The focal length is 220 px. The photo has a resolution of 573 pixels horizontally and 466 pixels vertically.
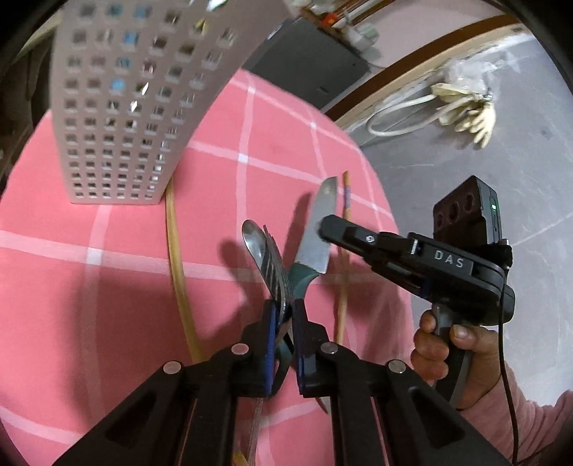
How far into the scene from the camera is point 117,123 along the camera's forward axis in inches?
2.28

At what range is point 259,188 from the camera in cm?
18.8

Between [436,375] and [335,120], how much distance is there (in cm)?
91.2

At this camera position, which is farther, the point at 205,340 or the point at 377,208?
the point at 377,208

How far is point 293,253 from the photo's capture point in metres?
0.189

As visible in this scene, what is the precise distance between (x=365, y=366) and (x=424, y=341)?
11.0 centimetres

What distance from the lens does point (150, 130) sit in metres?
0.070

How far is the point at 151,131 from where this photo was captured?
71 mm

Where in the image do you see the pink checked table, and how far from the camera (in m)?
[107,287], 0.093 m

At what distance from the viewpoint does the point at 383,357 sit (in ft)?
0.697

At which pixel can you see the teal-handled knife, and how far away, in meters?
[314,228], 0.166 meters

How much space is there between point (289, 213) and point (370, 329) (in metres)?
0.148

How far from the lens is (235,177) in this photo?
17.7 cm

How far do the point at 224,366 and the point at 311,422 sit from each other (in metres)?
0.121

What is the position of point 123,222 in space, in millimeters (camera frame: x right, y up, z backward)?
(-99, 17, -110)

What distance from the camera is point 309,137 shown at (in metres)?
0.256

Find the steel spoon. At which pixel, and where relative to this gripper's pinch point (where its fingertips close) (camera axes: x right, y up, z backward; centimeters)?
(255, 244), offset (-1.5, 3.8, 0.6)

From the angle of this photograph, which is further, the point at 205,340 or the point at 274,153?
the point at 274,153

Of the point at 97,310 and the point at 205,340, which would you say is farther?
the point at 205,340

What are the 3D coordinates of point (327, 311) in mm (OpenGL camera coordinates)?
(40, -56, -191)
